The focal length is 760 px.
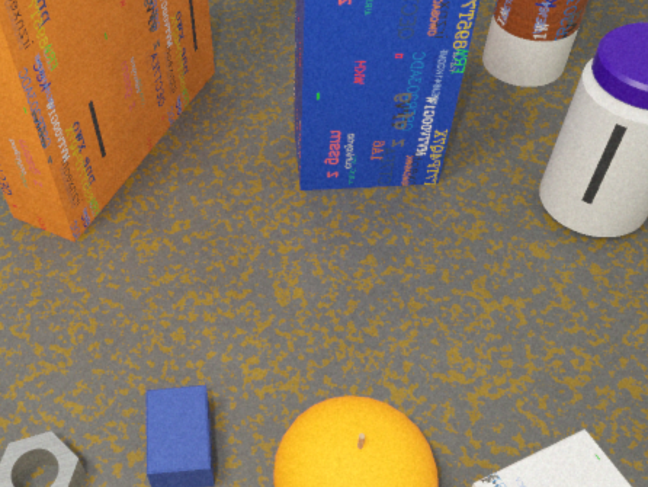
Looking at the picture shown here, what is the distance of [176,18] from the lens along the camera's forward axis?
508mm

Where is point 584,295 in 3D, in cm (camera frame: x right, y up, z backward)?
(15.2, -3.1, -47.1)

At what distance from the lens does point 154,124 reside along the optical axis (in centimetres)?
52.8

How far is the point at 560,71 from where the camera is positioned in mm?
593

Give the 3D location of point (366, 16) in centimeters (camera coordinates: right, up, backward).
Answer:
(2.2, 12.1, -41.5)

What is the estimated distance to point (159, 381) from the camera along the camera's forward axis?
0.420 meters

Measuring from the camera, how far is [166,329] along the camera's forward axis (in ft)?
1.451

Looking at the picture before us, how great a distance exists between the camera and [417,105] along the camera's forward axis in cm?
46.7

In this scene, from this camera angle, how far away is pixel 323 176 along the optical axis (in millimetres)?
507

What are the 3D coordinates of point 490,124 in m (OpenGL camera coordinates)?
(0.117, 0.085, -0.564)

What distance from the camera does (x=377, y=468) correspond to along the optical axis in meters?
0.325

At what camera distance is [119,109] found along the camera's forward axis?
0.478 m
